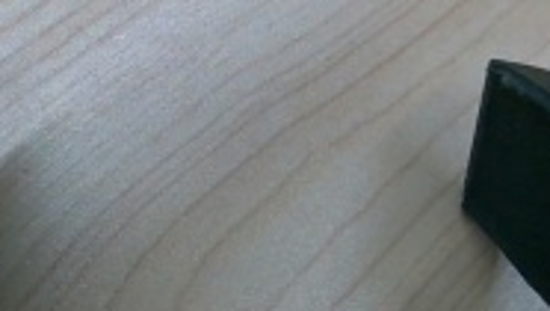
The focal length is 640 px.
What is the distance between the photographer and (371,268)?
0.101 m

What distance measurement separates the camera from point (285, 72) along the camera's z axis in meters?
0.111

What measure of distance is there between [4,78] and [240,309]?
0.054m

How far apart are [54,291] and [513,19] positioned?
0.092m

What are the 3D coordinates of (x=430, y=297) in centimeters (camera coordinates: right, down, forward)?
(2.2, 2.1, 10.1)

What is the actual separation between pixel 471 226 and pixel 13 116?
0.247 feet

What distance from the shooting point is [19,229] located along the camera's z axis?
9.5 cm

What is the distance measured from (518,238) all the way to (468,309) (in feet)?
0.064

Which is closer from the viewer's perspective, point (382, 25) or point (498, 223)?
point (498, 223)

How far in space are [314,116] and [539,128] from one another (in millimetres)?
38

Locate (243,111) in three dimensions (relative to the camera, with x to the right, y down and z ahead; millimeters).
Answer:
(-6, -7, 108)

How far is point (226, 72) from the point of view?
11.0cm

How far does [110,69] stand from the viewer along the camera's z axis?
0.350 ft

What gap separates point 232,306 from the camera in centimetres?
9.6

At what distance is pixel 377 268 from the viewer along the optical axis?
3.98 inches

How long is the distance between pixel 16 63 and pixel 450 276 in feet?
0.256

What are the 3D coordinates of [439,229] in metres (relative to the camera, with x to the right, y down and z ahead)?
(0.025, 0.011, 0.105)

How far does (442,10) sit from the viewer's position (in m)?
0.120

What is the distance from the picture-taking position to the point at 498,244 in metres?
0.098
